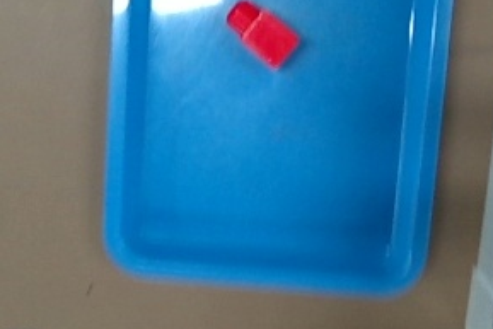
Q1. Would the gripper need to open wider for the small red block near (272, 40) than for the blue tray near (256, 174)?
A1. no

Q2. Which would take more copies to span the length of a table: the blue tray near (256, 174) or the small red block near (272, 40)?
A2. the small red block

